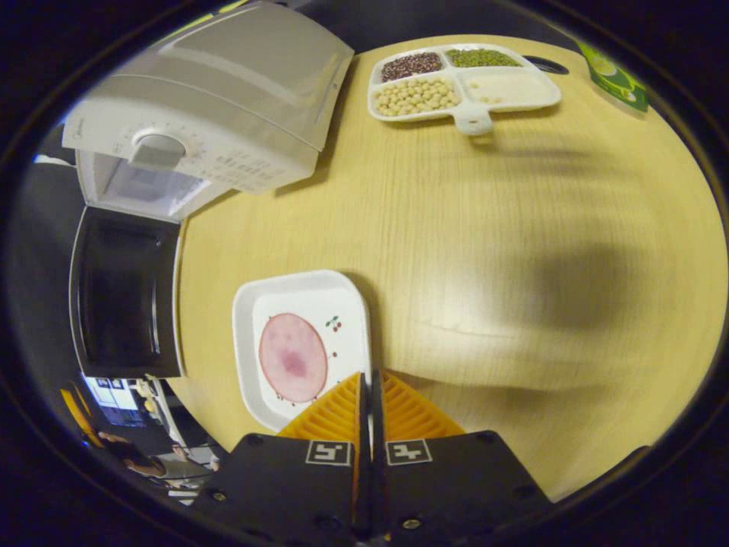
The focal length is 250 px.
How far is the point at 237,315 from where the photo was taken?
20.4 cm

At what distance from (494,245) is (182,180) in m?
0.461

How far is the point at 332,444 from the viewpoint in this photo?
0.207 feet

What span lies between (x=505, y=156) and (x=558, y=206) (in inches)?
1.90

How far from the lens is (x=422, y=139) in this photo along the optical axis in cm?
14.8

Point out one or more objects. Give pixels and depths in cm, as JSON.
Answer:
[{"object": "plate", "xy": [303, 345], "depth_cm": 17.8}]

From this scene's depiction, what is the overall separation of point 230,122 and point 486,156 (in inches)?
6.36

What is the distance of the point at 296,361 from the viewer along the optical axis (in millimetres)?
180

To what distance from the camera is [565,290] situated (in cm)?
9.7

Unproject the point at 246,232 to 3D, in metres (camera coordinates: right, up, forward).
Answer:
(-0.133, 0.054, 0.249)

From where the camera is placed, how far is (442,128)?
14.0 cm

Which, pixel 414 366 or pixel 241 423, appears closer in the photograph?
pixel 414 366

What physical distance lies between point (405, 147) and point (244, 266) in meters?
0.207

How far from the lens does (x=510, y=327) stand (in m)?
0.111

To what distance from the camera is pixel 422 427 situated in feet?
0.269

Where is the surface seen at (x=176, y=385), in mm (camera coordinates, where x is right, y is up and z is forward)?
(-495, -331, 429)

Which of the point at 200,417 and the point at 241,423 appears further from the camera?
the point at 200,417

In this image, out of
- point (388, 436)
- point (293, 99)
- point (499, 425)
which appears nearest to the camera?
point (388, 436)
